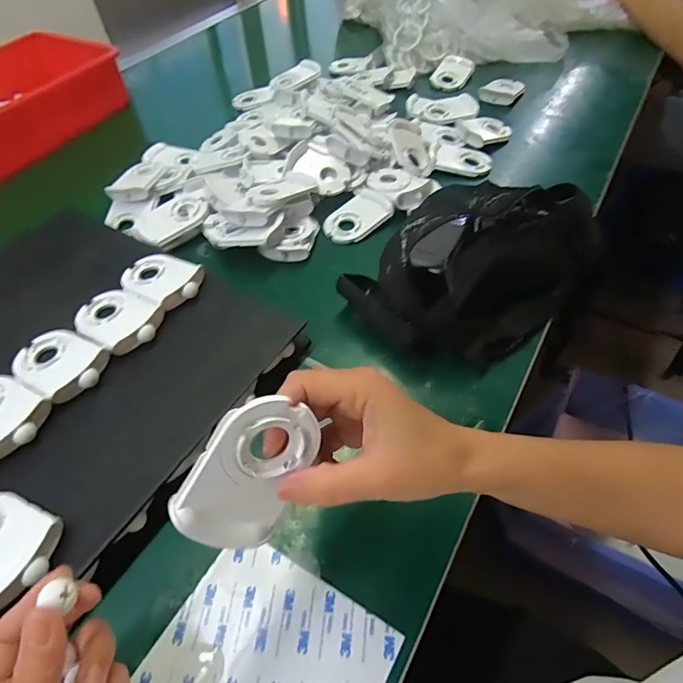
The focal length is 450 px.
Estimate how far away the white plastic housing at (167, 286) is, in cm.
45.3
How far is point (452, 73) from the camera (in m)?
0.78
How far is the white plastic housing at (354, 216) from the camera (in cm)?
54.8
